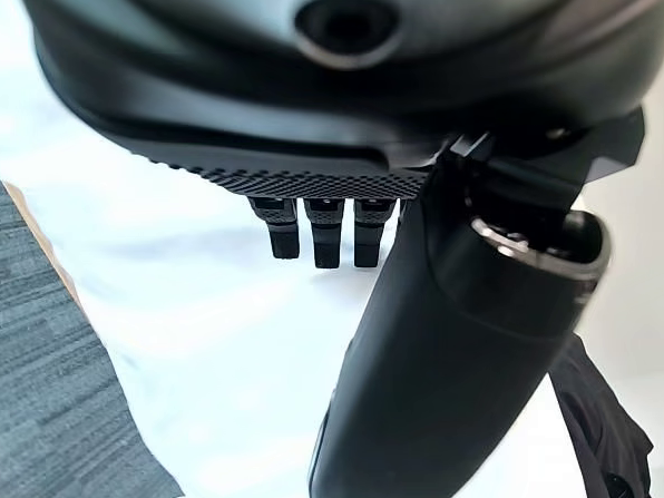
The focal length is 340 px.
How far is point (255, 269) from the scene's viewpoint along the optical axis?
0.221m

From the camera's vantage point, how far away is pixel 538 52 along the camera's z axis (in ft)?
0.135

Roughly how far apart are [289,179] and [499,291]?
0.049 meters

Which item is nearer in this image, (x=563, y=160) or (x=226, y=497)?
(x=563, y=160)

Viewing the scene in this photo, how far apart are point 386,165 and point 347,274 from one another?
152mm

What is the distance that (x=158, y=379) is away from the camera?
0.836 feet

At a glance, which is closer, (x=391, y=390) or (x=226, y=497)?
(x=391, y=390)

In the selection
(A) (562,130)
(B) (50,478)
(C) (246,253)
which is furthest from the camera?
(B) (50,478)

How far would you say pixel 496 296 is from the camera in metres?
0.052

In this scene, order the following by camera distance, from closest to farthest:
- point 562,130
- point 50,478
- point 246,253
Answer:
point 562,130, point 246,253, point 50,478

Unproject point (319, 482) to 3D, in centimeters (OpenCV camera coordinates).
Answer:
(-0.3, 6.3, 8.8)

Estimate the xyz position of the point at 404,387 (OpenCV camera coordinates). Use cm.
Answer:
(1.4, 2.7, 6.3)

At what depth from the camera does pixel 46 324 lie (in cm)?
56.4

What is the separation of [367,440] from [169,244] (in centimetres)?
19.7

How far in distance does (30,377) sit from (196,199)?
54.5 cm

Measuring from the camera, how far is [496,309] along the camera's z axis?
0.052 metres

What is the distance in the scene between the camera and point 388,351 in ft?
0.207

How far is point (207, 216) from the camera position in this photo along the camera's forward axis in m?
0.218

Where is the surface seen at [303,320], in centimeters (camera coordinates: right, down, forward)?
(-1.8, 4.6, 21.8)

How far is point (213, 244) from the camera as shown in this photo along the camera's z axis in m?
0.221

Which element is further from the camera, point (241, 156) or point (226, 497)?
point (226, 497)

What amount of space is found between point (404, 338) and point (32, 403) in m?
0.696

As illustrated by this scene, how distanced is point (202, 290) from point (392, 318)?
0.645 feet
